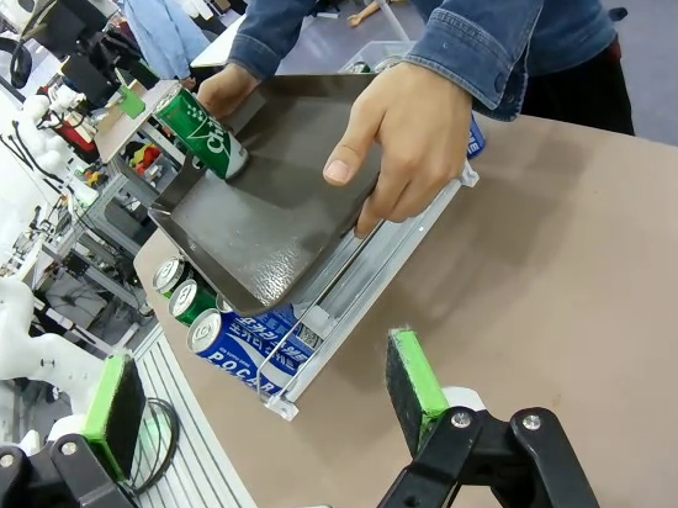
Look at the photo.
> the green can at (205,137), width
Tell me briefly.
The estimated width of the green can at (205,137) is 0.050 metres.
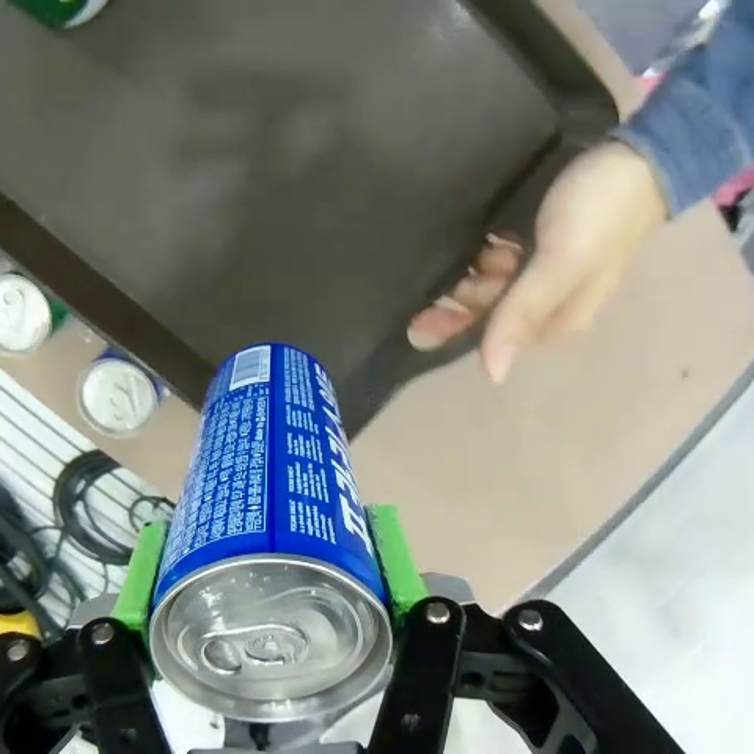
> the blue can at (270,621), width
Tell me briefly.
The estimated width of the blue can at (270,621) is 0.043 metres.
